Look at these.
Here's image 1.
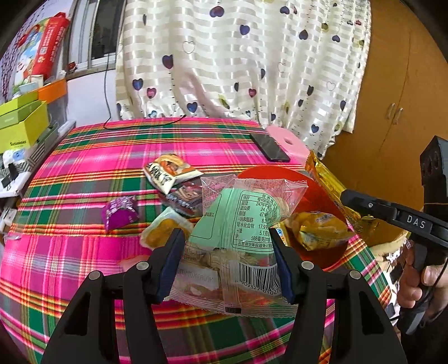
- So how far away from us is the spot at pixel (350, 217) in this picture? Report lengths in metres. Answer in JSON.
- {"answer_m": 0.16}
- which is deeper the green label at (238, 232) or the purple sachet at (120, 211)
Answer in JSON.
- {"answer": "purple sachet"}
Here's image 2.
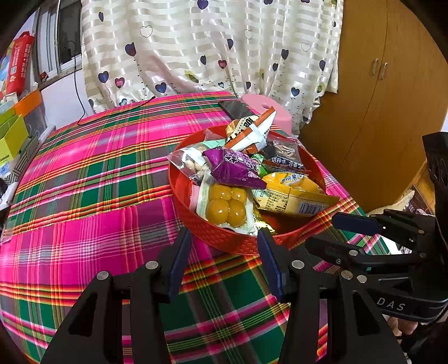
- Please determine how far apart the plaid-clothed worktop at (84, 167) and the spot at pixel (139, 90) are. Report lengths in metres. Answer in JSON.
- {"answer_m": 0.49}
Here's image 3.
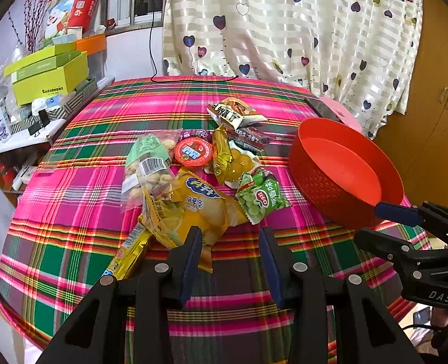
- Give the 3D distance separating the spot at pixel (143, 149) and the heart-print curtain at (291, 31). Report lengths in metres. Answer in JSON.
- {"answer_m": 0.75}
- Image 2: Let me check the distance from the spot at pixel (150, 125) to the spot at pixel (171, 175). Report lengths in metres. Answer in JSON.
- {"answer_m": 0.26}
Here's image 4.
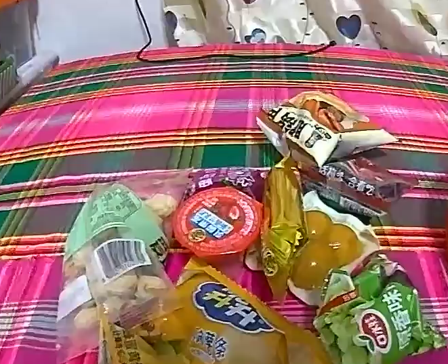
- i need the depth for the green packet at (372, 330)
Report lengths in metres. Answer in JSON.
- {"answer_m": 0.16}
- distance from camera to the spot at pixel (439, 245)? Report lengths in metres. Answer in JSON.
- {"answer_m": 0.25}
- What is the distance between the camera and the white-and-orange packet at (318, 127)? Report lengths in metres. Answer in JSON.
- {"answer_m": 0.30}
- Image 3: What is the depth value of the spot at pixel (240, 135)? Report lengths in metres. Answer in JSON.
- {"answer_m": 0.28}
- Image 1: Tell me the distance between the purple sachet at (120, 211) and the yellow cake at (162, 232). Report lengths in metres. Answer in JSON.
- {"answer_m": 0.07}
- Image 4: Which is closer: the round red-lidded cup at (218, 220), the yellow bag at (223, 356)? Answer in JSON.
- {"answer": "yellow bag"}
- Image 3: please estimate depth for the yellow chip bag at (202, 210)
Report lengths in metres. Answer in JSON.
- {"answer_m": 0.15}
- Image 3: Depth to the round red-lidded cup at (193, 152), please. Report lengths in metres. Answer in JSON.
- {"answer_m": 0.22}
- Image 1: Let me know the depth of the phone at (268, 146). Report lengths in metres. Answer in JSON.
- {"answer_m": 0.50}
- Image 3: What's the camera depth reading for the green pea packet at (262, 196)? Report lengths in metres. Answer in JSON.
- {"answer_m": 0.19}
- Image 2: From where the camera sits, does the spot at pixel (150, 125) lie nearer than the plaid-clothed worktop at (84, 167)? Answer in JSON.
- {"answer": false}
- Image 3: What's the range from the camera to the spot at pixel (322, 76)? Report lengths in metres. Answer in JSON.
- {"answer_m": 0.70}
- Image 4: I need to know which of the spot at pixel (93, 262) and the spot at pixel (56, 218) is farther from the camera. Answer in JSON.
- {"answer": "spot at pixel (56, 218)"}
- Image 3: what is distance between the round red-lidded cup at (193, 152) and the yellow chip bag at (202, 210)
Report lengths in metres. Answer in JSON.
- {"answer_m": 0.09}
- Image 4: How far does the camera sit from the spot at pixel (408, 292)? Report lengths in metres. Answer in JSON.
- {"answer_m": 0.18}
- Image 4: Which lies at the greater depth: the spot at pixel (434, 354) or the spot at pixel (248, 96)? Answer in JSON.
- {"answer": "spot at pixel (248, 96)"}
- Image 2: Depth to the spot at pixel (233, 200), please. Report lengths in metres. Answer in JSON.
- {"answer_m": 0.19}
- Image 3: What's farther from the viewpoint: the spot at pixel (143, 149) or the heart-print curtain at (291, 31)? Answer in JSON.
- {"answer": "heart-print curtain at (291, 31)"}
